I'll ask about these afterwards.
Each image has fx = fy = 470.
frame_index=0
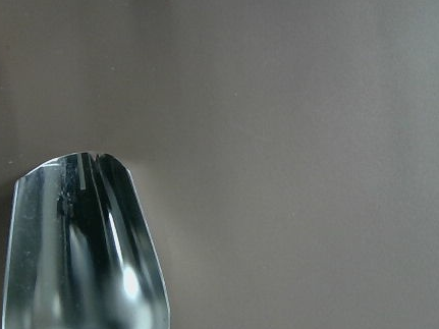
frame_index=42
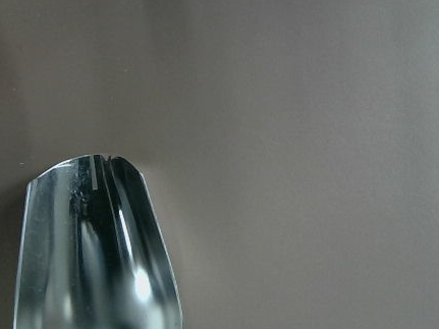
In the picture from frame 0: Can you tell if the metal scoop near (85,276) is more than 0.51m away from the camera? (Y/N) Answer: N
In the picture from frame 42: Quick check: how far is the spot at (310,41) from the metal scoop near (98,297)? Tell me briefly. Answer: A string stretched from the spot at (310,41) to the metal scoop near (98,297) would measure 0.202m.
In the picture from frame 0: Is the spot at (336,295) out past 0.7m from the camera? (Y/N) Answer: N
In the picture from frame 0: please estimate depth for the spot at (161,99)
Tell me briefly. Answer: Seen from the camera, the spot at (161,99) lies at a depth of 0.296m.
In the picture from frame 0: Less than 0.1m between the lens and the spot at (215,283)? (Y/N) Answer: N
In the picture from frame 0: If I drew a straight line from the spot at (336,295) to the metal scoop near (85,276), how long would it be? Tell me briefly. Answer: The straight-line distance between the spot at (336,295) and the metal scoop near (85,276) is 0.159m.
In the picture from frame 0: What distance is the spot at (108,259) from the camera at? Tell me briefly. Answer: The estimated depth of the spot at (108,259) from the camera is 0.288m.
